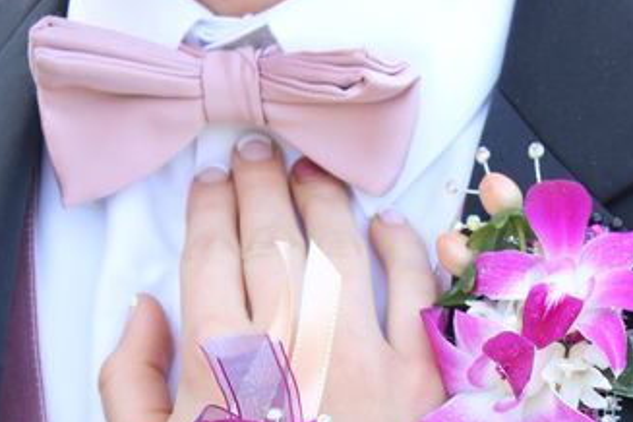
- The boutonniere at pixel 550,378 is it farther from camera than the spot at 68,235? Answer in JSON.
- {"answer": false}
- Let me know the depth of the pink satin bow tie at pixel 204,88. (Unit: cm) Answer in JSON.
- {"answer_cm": 79.4}
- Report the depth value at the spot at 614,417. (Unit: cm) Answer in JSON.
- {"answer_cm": 76.0}
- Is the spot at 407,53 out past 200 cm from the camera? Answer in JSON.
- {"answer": false}
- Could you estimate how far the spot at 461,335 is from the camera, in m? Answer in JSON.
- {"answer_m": 0.750}
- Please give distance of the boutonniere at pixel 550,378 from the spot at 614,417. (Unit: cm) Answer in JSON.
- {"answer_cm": 3.4}
